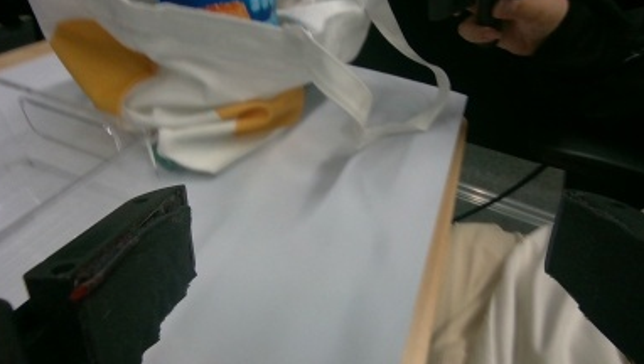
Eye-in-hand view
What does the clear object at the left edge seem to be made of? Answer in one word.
Plastic
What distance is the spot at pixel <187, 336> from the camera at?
About 21.9 centimetres.
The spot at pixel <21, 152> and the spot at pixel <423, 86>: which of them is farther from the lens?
The spot at pixel <423, 86>.
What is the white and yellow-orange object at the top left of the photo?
It is a fabric bag with a strap or handle.
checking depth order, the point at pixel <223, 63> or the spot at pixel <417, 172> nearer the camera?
The point at pixel <223, 63>.
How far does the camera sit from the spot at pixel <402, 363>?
About 21.8 centimetres.
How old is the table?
Can't tell from the photo.
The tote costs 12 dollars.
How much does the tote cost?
The tote costs 12 dollars.
